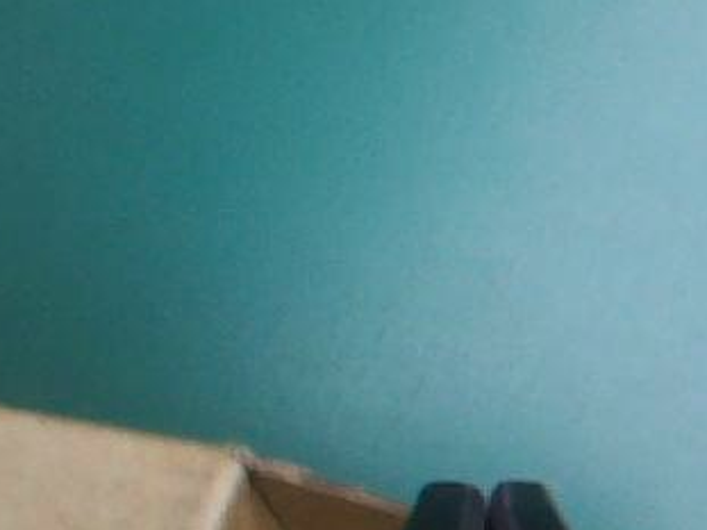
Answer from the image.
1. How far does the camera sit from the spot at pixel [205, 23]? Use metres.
0.359 metres
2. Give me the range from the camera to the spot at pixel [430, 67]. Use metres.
0.348 metres
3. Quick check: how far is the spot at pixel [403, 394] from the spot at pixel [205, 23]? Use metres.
0.132 metres
